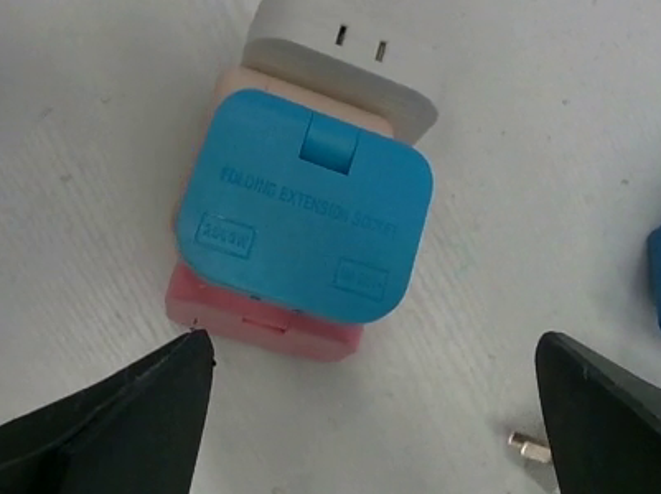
The position of the pink socket block @ (259, 330), relative to the white adapter @ (342, 46) in the camera's left/right, up/down and forward/back directions, is 0.030 metres to the left, 0.085 metres down and 0.034 metres forward.
With respect to the fingertips, the flat blue plug block @ (305, 221) shows up on the left side of the frame.
In image terms, the vertical direction the flat blue plug block @ (305, 221) must move to reach the pink socket block @ (259, 330) is down.
